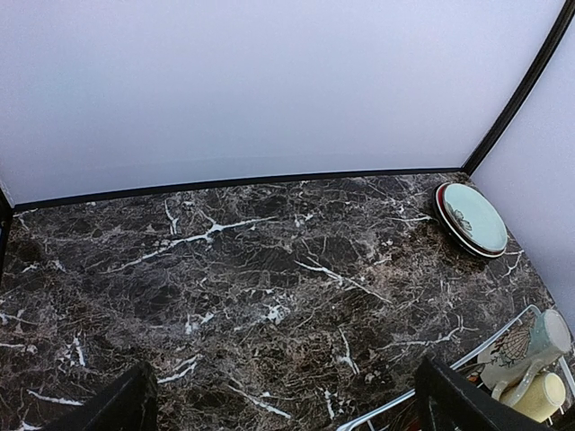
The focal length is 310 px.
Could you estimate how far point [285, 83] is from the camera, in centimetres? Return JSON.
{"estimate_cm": 45.3}
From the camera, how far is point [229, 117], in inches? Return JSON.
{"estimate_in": 18.4}
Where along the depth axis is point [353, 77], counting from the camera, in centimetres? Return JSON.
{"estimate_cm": 48.3}
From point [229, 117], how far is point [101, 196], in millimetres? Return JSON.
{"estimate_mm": 250}
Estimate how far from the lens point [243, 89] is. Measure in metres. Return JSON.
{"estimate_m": 0.437}
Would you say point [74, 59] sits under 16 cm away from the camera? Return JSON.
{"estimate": false}
